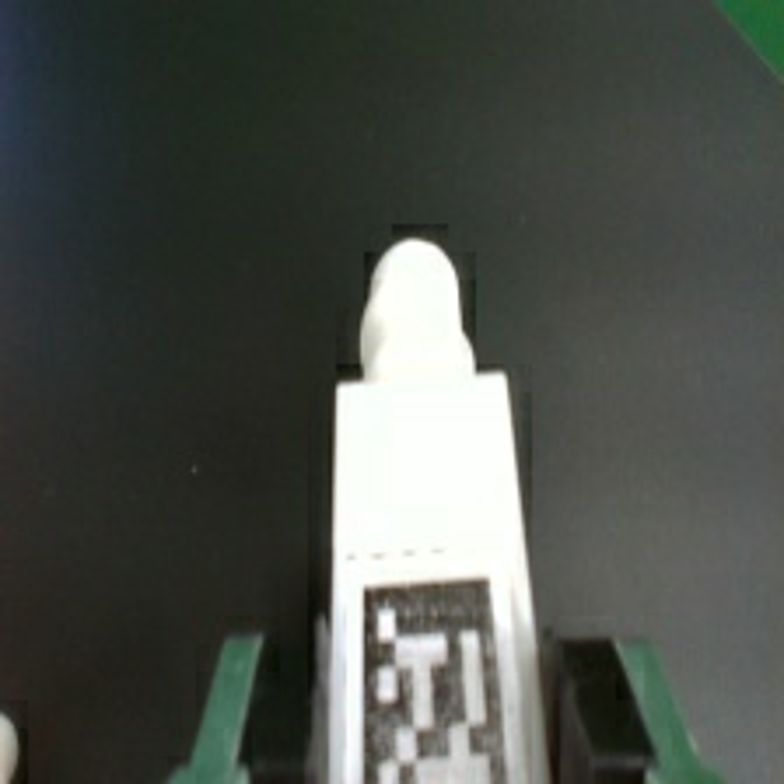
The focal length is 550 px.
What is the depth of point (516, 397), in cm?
13.3
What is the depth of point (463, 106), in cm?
17.3
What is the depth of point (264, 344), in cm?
14.0
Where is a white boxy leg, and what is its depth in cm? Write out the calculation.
Location: (428, 526)
Edges: (334, 510), (519, 510)
Span in pixels = 519 - 334 = 185 px
Physical span ~ 2.5 cm
Depth = focal length * physical span / span in pixels = 550 * 2.5 / 185 = 7.4 cm
